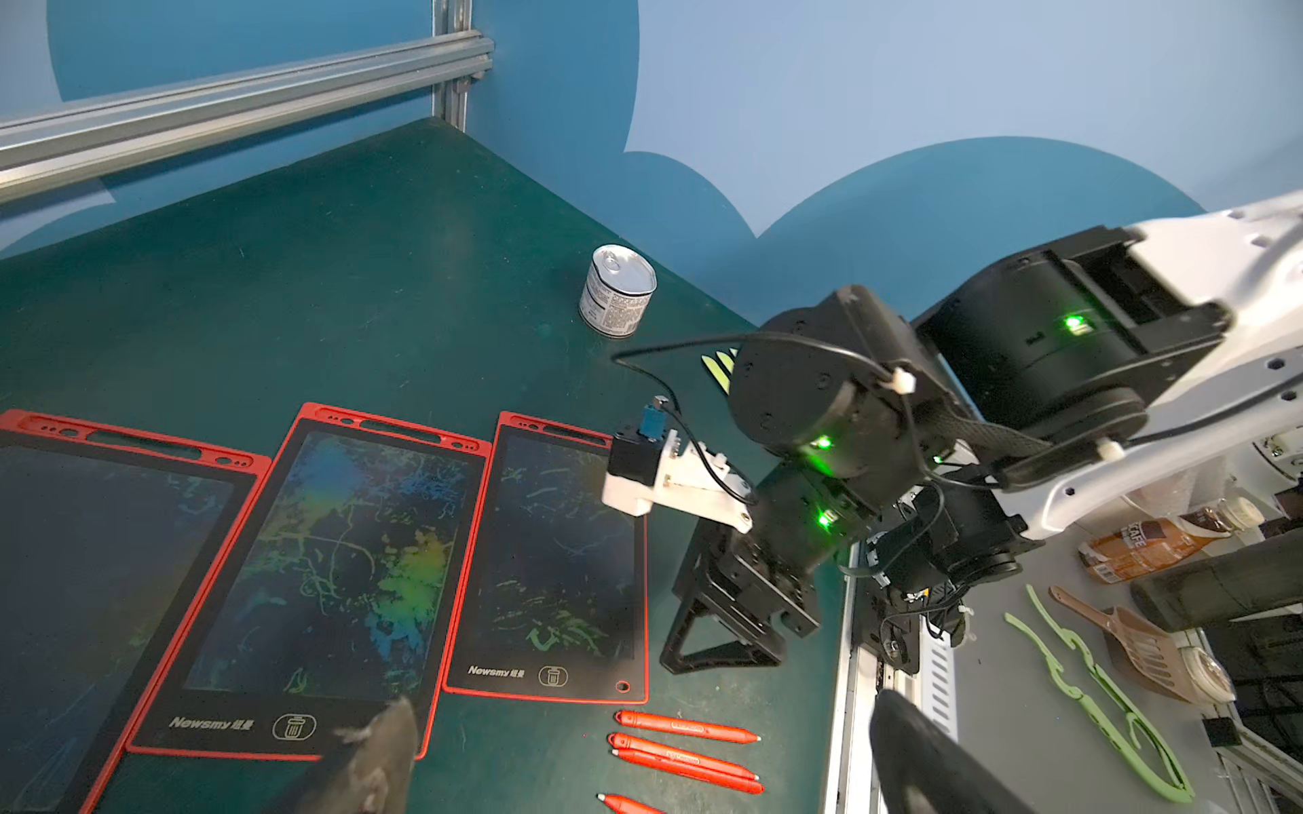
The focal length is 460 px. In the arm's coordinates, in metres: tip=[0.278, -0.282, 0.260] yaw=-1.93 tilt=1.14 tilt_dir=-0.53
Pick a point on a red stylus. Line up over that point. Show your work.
Red stylus: pixel (621, 741)
Going straight down, the gripper lands at: (506, 773)
Offset right in the picture ≈ 0.074 m
Offset up in the picture ≈ 0.018 m
Picture right, in the arm's axes = (cos(yaw), sin(yaw)) = (cos(-1.93), sin(-1.93)) = (-0.352, -0.936)
Picture up, in the arm's axes = (-sin(yaw), cos(yaw)) = (0.936, -0.352)
Move = offset right × picture right + offset up × picture up = 0.074 × (-0.352, -0.936) + 0.018 × (0.936, -0.352) = (-0.009, -0.076) m
Target = tip + move = (0.278, -0.282) + (-0.009, -0.076) = (0.269, -0.358) m
Length of the move = √((-0.009)² + (-0.076)²) = 0.077 m
Lined up before the move (within 0.02 m)? 0.077 ≥ 0.02, so no
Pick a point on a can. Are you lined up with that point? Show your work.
Can: pixel (621, 275)
Going straight down, the gripper lands at: (506, 773)
Offset right in the picture ≈ 0.042 m
Offset up in the picture ≈ 0.406 m
Picture right, in the arm's axes = (cos(yaw), sin(yaw)) = (cos(-1.93), sin(-1.93)) = (-0.352, -0.936)
Picture up, in the arm's axes = (-sin(yaw), cos(yaw)) = (0.936, -0.352)
Move = offset right × picture right + offset up × picture up = 0.042 × (-0.352, -0.936) + 0.406 × (0.936, -0.352) = (0.365, -0.182) m
Target = tip + move = (0.278, -0.282) + (0.365, -0.182) = (0.643, -0.464) m
Length of the move = √(0.365² + (-0.182)²) = 0.408 m
Lined up (within 0.02 m)? 0.408 ≥ 0.02, so no
